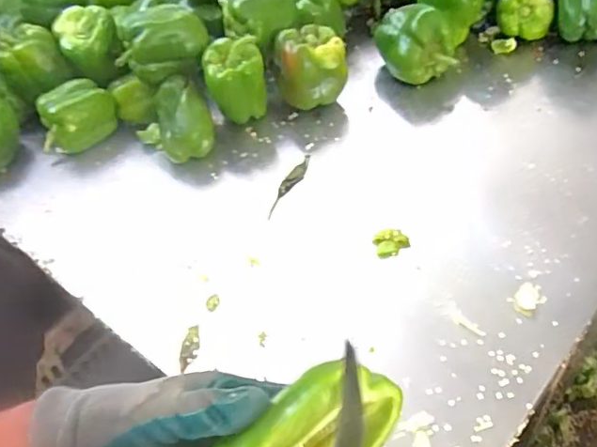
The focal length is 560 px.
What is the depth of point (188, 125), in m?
0.69
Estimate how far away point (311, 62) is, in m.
0.72
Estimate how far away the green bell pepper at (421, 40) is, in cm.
79.2
